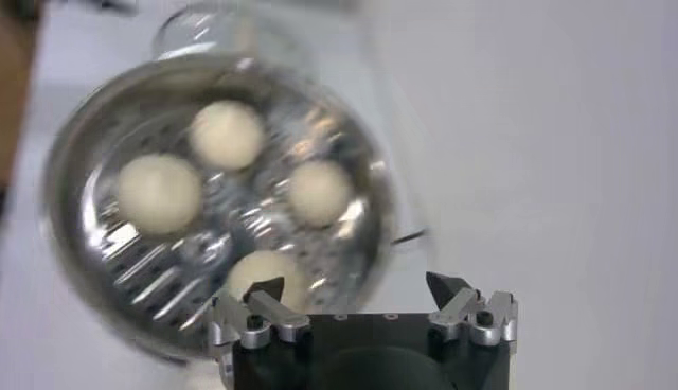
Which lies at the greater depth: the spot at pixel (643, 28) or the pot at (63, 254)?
Farther: the spot at pixel (643, 28)
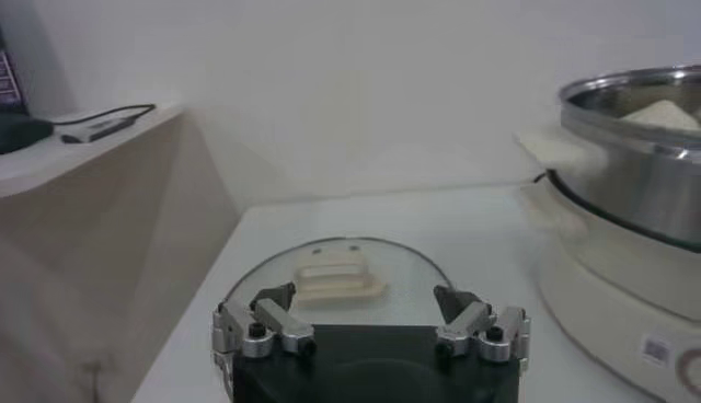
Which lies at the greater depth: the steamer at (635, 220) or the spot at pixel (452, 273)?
Farther: the spot at pixel (452, 273)
